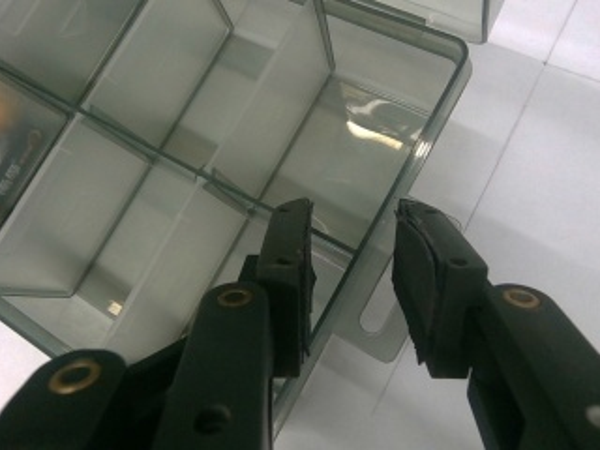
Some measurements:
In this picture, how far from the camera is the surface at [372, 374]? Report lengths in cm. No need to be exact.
13
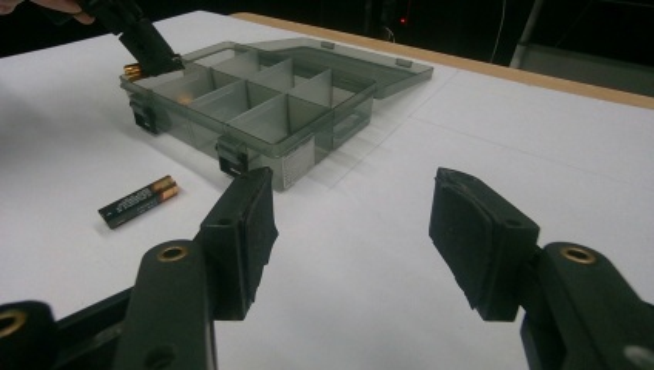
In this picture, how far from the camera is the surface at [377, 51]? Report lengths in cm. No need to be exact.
49
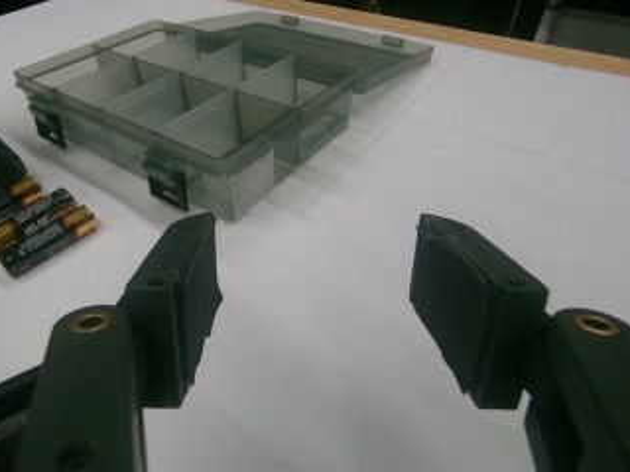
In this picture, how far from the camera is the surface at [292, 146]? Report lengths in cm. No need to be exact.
24
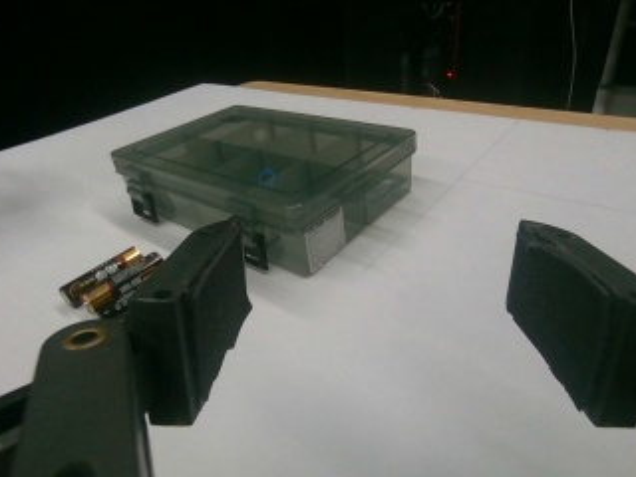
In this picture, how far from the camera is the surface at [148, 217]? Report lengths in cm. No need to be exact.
33
